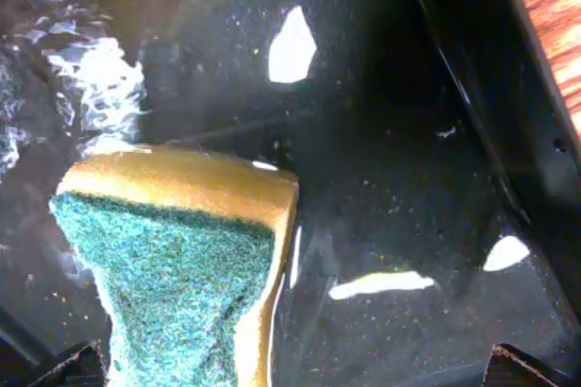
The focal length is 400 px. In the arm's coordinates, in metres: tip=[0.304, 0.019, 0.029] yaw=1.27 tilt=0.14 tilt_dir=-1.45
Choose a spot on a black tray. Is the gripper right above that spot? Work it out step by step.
Black tray: at (419, 146)
Where the gripper would land: (308, 276)
Offset right in the image ≈ 0.028 m
Offset up in the image ≈ 0.043 m
Image right, in the arm's axes = (cos(yaw), sin(yaw)) = (cos(1.27), sin(1.27)) = (0.296, 0.955)
Image up, in the arm's axes = (-sin(yaw), cos(yaw)) = (-0.955, 0.296)
Move = offset right * image right + offset up * image up = 0.028 * (0.296, 0.955) + 0.043 * (-0.955, 0.296) = (-0.033, 0.039) m
Target = tip + move = (0.304, 0.019) + (-0.033, 0.039) = (0.271, 0.058) m
Length of the move = sqrt((-0.033)^2 + 0.039^2) = 0.051 m
Lined up (within 0.02 m)? 0.051 >= 0.02, so no
